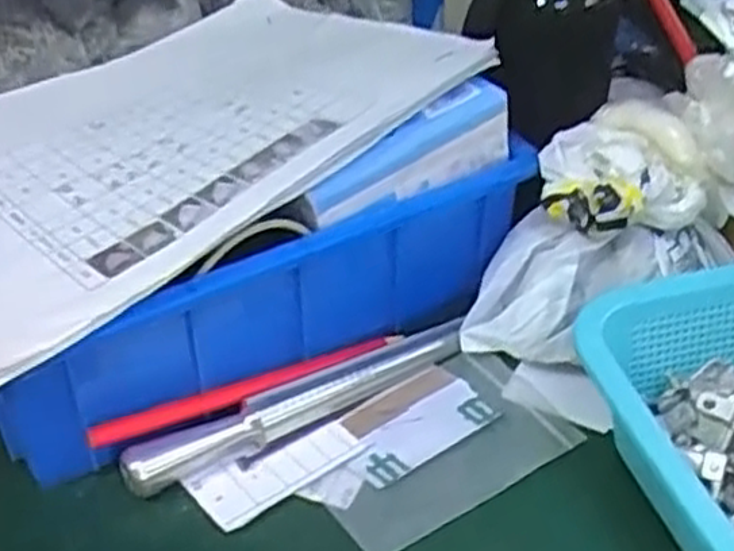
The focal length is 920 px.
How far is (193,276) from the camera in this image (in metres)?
0.391

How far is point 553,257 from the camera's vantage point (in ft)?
1.493

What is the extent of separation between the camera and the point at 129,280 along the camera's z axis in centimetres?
38.3

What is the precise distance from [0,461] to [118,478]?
0.199ft

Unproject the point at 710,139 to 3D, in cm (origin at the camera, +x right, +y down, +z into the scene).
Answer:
(16.0, -6.3, 42.7)

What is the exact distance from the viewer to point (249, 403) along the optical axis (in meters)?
0.426

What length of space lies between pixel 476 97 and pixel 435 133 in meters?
0.029

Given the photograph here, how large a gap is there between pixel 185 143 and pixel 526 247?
0.180 meters

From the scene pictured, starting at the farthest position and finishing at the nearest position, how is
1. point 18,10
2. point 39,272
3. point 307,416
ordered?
point 18,10
point 307,416
point 39,272

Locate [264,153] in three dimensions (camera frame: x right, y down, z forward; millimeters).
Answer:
(-48, -57, 433)

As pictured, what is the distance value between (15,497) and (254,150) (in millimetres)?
192

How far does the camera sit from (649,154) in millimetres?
452

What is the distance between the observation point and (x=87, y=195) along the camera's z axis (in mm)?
448

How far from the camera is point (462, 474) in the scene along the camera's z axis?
412 mm

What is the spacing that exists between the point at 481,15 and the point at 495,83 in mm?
38

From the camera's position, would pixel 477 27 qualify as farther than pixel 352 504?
Yes

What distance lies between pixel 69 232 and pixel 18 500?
0.400 ft

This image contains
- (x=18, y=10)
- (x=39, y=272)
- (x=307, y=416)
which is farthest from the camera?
(x=18, y=10)

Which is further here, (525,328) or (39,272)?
(525,328)

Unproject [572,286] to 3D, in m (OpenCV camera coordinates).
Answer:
(0.101, 0.006, 0.452)

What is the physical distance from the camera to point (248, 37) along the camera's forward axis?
1.855 ft

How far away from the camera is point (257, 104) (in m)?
0.479

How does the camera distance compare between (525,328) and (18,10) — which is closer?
(525,328)
